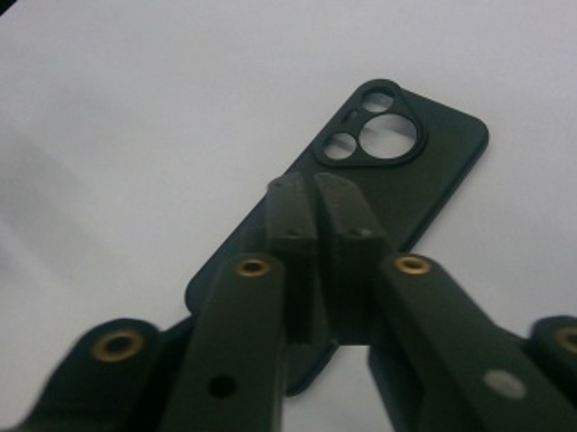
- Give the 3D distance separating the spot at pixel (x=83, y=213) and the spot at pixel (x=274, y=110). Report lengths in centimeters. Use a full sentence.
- The segment joining the spot at pixel (x=83, y=213) and the spot at pixel (x=274, y=110) has a length of 13.9 cm.
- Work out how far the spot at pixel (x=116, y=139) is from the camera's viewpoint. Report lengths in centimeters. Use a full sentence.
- The camera is separated from the spot at pixel (x=116, y=139) by 27.3 cm.
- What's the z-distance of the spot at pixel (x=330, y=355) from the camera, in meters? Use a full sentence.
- The camera sees the spot at pixel (x=330, y=355) at a depth of 0.170 m.
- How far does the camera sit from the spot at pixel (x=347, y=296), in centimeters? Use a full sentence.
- From the lens, the spot at pixel (x=347, y=296) is about 7.7 cm away.
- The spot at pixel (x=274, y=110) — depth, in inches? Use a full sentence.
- Along the camera's viewing axis, the spot at pixel (x=274, y=110) is 9.7 in out.
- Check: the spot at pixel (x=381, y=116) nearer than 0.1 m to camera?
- no
